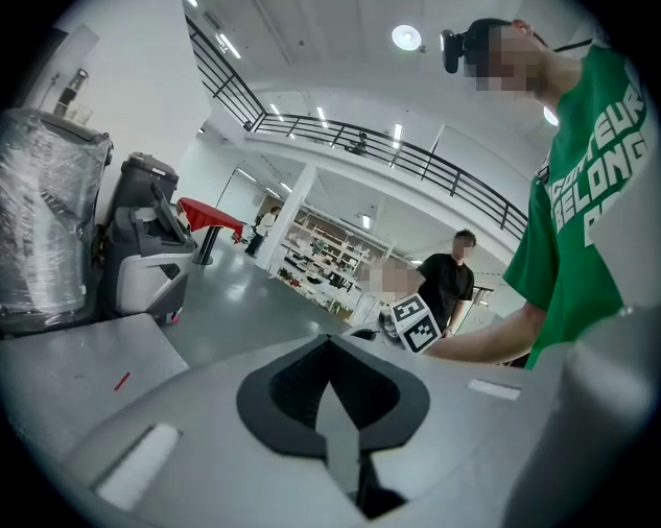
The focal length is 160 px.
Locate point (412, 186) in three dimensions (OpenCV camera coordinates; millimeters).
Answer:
(1426, -1341, 2386)

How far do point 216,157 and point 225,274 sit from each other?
436.6 cm

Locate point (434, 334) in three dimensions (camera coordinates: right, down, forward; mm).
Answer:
(175, 119, 226)

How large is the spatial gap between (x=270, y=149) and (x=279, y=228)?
1997mm

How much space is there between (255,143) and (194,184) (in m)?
2.33

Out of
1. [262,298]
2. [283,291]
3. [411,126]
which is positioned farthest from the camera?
[411,126]

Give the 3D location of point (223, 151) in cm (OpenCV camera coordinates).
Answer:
(-342.5, -359.9, 385.3)

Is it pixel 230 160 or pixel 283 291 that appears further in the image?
pixel 230 160

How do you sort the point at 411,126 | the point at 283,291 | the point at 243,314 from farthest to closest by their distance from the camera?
the point at 411,126 → the point at 283,291 → the point at 243,314

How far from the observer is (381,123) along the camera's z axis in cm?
416.1

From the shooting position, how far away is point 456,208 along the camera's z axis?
7.363ft

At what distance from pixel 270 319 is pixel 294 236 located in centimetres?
198.2

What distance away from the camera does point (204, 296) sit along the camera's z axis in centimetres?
141.5

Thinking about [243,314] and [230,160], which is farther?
[230,160]

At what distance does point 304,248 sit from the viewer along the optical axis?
10.132 feet

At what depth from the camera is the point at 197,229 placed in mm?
1544

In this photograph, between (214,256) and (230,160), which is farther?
(230,160)

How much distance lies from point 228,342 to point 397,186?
320.7 cm

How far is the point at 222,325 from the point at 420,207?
126.67 inches

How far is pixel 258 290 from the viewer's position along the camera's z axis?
2.28m

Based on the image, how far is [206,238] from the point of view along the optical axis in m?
2.13

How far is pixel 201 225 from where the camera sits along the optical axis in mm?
1553

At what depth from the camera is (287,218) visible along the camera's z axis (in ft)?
9.72
